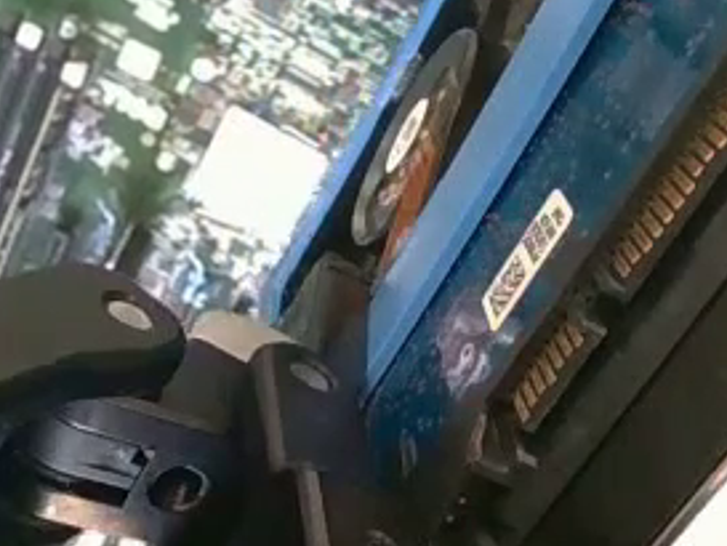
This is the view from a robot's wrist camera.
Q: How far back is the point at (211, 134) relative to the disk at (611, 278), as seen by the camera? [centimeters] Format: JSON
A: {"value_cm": 34.8}
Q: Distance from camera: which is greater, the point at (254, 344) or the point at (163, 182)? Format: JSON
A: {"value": "point at (163, 182)"}
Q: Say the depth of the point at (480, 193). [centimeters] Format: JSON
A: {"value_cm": 12.7}
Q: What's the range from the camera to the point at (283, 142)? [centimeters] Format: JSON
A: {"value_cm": 44.9}
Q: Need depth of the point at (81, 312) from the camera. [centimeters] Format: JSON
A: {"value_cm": 10.3}
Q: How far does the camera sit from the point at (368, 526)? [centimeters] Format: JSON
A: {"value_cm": 9.2}
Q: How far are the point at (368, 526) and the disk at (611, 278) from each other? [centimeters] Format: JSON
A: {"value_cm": 3.4}
